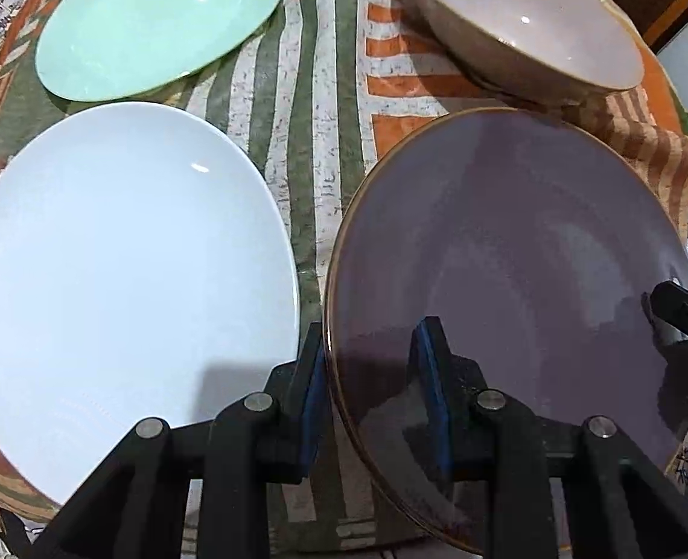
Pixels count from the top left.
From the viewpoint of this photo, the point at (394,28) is 164 mm away.
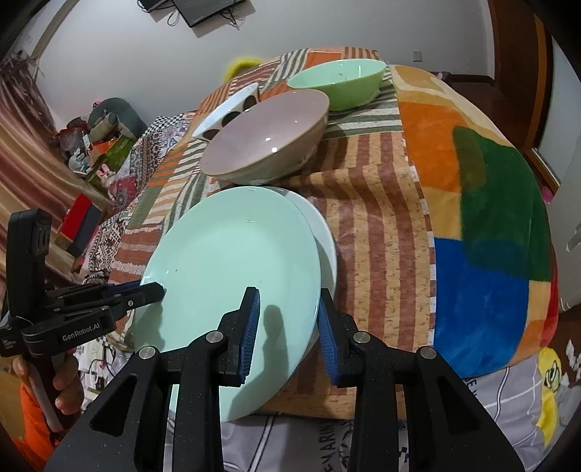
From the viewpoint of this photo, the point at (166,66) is 1052 mm away.
